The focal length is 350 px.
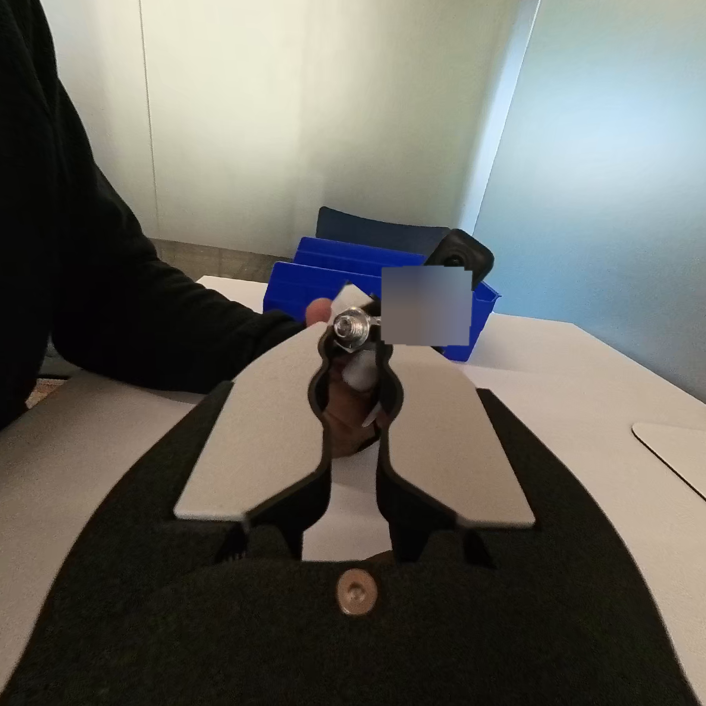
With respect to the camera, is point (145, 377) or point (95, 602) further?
point (145, 377)

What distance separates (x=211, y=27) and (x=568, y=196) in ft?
3.69

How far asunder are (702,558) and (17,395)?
509 millimetres

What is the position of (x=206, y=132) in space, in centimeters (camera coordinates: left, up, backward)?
(48.5, 73.1, -113.9)

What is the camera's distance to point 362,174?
124.7 cm

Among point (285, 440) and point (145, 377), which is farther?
point (145, 377)

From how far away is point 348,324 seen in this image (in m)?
0.14

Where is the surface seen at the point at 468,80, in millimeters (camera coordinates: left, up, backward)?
(-382, 908, -1140)

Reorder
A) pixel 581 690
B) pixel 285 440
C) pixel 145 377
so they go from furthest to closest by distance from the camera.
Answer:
1. pixel 145 377
2. pixel 285 440
3. pixel 581 690

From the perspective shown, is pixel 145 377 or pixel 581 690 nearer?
pixel 581 690

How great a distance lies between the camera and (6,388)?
0.25 metres

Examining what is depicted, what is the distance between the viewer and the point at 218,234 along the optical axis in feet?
4.25

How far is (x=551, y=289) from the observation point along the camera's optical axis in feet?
2.70

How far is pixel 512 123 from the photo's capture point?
1.10 meters

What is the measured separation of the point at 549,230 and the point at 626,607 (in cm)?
98.4

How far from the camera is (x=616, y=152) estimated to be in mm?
674

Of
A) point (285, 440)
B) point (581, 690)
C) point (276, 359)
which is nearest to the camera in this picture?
point (581, 690)

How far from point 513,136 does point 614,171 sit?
52.4 centimetres

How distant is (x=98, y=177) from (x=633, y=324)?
2.563 feet

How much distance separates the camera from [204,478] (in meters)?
0.07

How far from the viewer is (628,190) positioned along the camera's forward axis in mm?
639

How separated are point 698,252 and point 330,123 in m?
1.08

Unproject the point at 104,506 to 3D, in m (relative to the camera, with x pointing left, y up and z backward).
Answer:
(0.046, -0.028, -0.065)
